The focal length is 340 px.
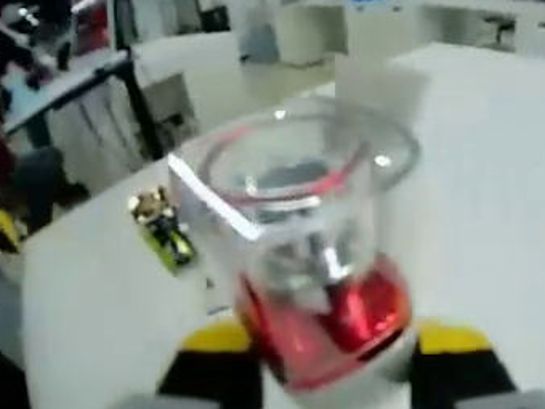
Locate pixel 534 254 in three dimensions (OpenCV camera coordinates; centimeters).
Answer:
(22.5, 5.1, 22.6)

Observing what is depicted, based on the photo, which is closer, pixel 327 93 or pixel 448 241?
pixel 448 241

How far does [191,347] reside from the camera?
0.09 metres

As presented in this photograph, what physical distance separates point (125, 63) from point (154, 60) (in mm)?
1337

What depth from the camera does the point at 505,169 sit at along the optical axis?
32.6 cm

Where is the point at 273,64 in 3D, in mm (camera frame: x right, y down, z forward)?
(-32, -1698, 3872)

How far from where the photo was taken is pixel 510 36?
8.872 ft

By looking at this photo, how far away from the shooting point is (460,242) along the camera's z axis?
0.27 m

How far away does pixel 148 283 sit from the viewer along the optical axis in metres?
0.33

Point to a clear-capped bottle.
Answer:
(313, 247)

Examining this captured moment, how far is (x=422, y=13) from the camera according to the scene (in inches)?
81.56

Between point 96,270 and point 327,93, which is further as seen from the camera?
point 327,93

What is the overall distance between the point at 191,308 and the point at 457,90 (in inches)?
22.77

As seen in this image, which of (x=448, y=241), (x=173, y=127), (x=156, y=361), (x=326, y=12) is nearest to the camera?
(x=156, y=361)

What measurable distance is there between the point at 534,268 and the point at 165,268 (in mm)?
353

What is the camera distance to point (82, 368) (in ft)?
0.82

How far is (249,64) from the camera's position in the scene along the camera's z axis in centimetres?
411.4

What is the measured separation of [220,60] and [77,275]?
6.044 feet
